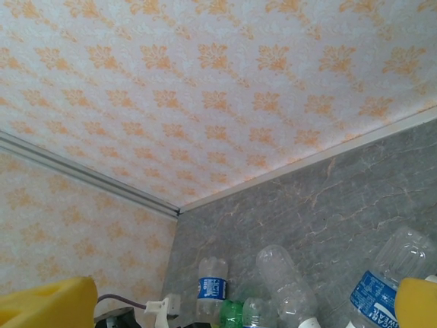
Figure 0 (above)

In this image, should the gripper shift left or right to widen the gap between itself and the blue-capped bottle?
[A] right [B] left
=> [B] left
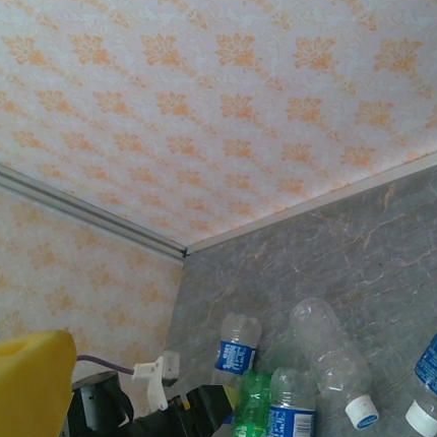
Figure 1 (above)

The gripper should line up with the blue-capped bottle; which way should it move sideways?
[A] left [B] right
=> [B] right
